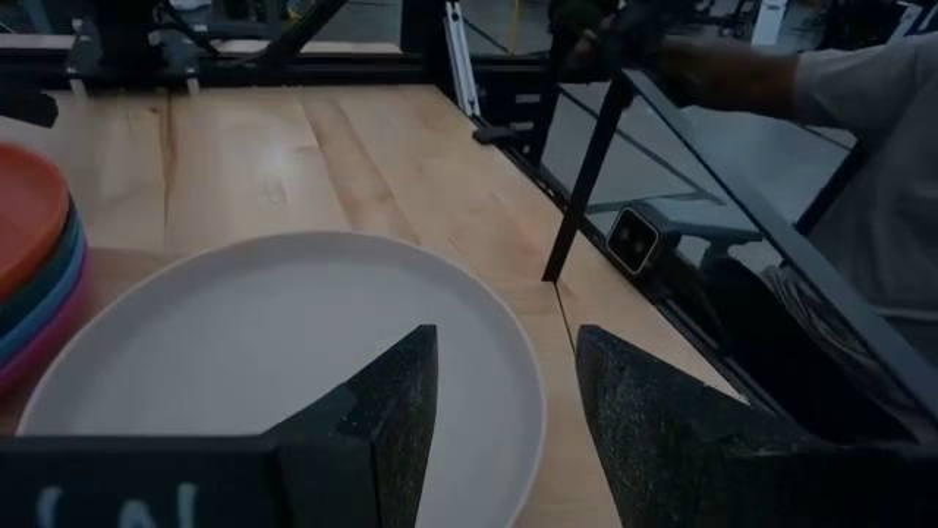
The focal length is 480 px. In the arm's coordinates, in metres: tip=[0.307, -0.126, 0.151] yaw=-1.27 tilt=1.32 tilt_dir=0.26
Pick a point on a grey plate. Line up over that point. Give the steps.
Grey plate: at (279, 352)
Spot straight below the gripper: below the picture
Error right in the picture ≈ -0.101 m
Error up in the picture ≈ 0.107 m
Picture right, in the arm's axes = (cos(yaw), sin(yaw)) = (cos(-1.27), sin(-1.27)) = (0.296, -0.955)
Picture up, in the arm's axes = (-sin(yaw), cos(yaw)) = (0.955, 0.296)
Move = error right × picture right + error up × picture up = -0.101 × (0.296, -0.955) + 0.107 × (0.955, 0.296) = (0.072, 0.128) m
Goal = tip + move = (0.307, -0.126) + (0.072, 0.128) = (0.379, 0.002) m
Length of the move = √(0.072² + 0.128²) = 0.147 m
Lined up before the move (within 0.02 m)? 0.147 ≥ 0.02, so no
